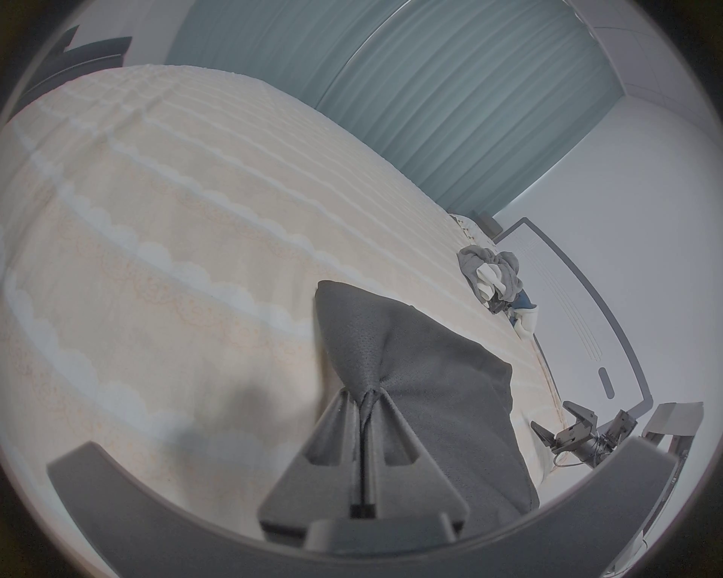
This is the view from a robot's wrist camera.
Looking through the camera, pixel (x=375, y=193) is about 16.2 in away.
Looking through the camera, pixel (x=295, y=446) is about 3.2 in away.
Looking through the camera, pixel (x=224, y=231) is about 4.8 in away.
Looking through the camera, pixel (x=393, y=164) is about 52.8 in away.
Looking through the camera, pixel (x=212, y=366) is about 3.1 in away.
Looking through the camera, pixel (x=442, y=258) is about 17.4 in away.
